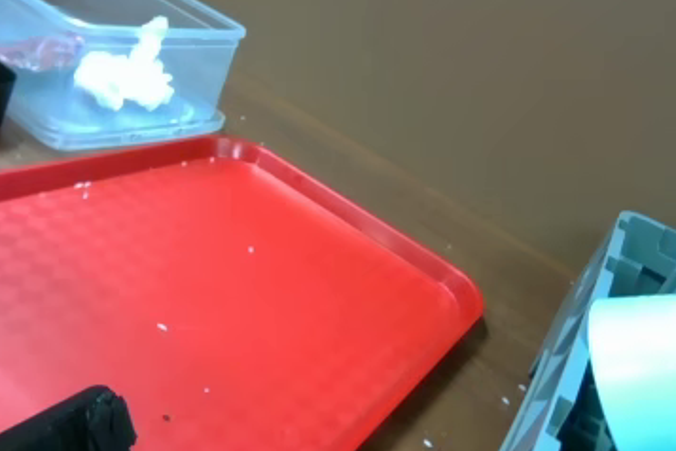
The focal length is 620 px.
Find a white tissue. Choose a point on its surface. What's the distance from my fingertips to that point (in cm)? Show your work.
Where the fingertips would meet: pixel (414, 419), depth ~ 9.5 cm
White tissue: pixel (116, 78), depth ~ 49.6 cm
Ahead = object depth - fingertip depth = 49.6 - 9.5 = 40.1 cm
Right of the fingertips ~ -24.3 cm
Down from the fingertips ~ -12.8 cm
Total distance = sqrt(ahead**2 + right**2 + down**2) = sqrt(40.1**2 + (-24.3)**2 + (-12.8)**2) = 48.6 cm
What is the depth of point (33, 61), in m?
0.47
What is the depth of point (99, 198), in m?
0.44
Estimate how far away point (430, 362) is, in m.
0.40
